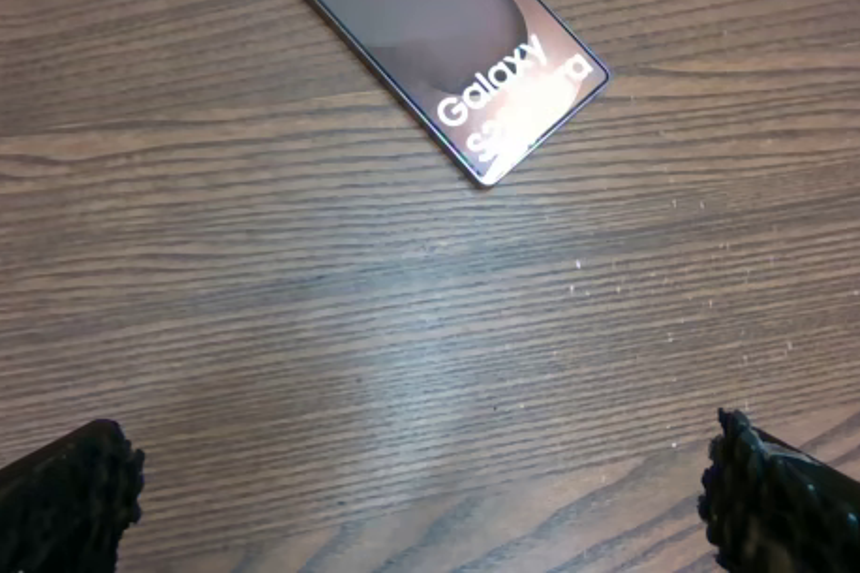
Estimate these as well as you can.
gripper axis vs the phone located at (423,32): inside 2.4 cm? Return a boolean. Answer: False
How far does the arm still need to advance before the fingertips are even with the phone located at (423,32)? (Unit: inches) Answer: 7.8 in
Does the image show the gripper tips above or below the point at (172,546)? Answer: Above
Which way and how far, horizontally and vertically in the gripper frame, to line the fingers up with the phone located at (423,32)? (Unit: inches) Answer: Left by 0.1 in, up by 1.4 in
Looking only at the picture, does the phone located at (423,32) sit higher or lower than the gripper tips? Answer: Higher
